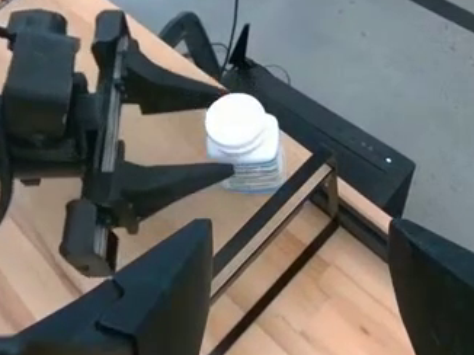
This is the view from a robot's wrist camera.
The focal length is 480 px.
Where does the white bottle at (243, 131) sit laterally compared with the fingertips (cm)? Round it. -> 2 centimetres to the left
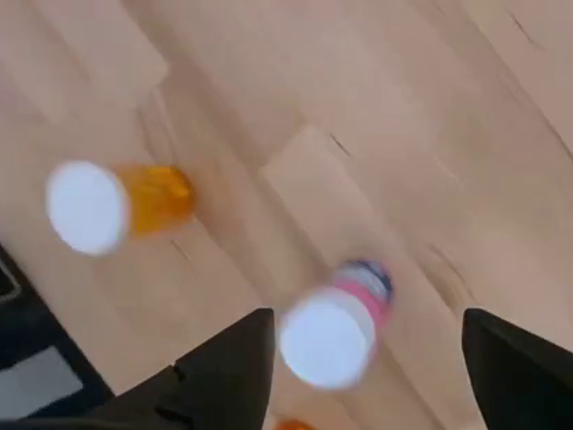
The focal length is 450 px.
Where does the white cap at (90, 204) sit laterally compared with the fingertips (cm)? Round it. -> 13 centimetres to the left
